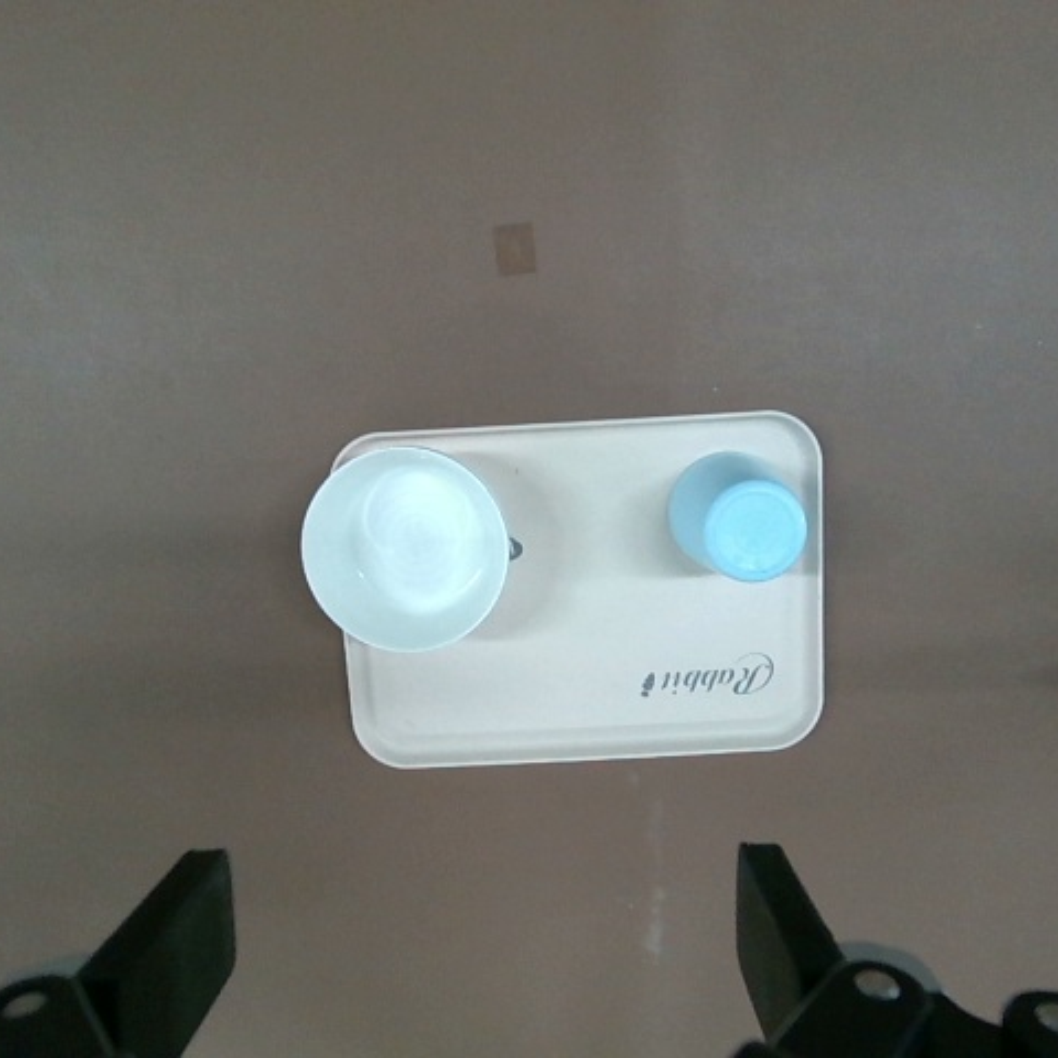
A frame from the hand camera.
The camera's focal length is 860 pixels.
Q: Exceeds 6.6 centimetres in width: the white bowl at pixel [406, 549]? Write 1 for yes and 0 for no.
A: 1
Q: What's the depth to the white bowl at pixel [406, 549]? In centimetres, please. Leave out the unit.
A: 53
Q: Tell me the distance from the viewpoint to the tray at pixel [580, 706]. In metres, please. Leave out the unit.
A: 0.56
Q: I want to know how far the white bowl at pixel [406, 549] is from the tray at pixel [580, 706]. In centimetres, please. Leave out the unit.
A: 15
